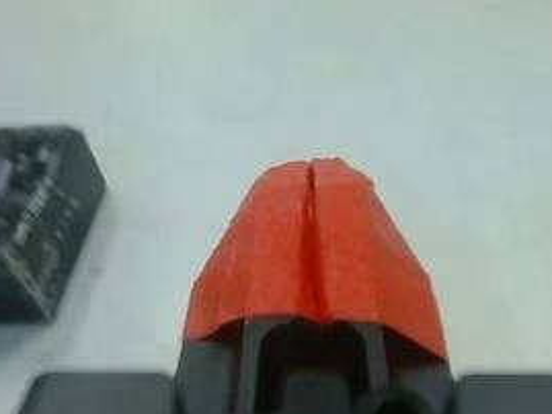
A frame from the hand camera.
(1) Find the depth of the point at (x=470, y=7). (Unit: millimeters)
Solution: Its depth is about 244 millimeters.
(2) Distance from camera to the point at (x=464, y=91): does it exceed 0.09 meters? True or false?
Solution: True.
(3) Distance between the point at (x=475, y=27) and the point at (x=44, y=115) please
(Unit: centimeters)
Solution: 16.4 centimeters or so.
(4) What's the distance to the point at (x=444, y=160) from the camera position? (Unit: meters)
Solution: Roughly 0.183 meters.
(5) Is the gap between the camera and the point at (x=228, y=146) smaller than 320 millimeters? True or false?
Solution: True.
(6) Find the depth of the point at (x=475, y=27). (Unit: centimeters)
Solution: Somewhere near 23.3 centimeters.
